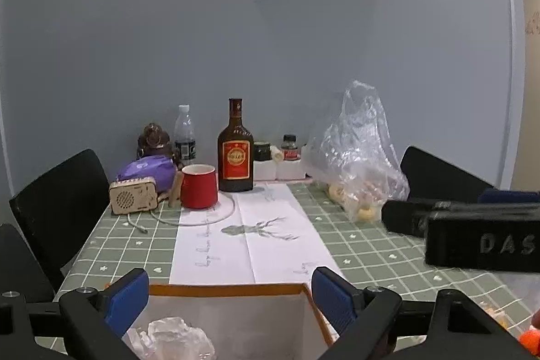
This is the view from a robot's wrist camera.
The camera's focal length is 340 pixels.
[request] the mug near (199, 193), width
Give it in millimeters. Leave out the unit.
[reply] 84
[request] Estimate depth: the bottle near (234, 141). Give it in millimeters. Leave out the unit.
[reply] 890
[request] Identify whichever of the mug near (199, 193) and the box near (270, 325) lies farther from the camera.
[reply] mug
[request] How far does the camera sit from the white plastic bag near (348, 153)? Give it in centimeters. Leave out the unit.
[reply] 77.3
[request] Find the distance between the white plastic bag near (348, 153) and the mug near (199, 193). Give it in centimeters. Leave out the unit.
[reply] 36.7
